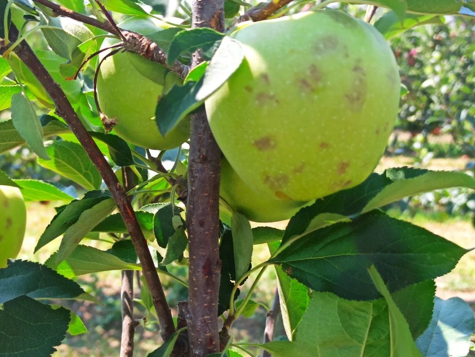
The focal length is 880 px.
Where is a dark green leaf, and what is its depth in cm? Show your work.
Position in the image: (364, 250)
Opposite edges: (271, 261), (466, 250)
Apparent size = √((466 − 271)² + (261 − 250)²) = 195 px
Real size ≈ 8.0 cm
Distance from the camera = focal length × real size / apparent size = 880 × 8.0 / 195 = 36.1 cm
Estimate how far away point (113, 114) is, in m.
0.44
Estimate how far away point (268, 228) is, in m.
0.43
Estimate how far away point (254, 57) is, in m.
0.32
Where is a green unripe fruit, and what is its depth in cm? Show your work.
Position in the image: (306, 105)
Opposite edges: (247, 183), (370, 25)
Apparent size = √((370 − 247)² + (183 − 25)²) = 200 px
Real size ≈ 7.4 cm
Distance from the camera = focal length × real size / apparent size = 880 × 7.4 / 200 = 32.6 cm
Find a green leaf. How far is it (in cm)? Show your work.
Position in the image: (367, 193)
Opposite edges: (288, 225), (469, 175)
Apparent size = √((469 − 288)² + (225 − 175)²) = 188 px
Real size ≈ 7.9 cm
Distance from the camera = focal length × real size / apparent size = 880 × 7.9 / 188 = 37.0 cm
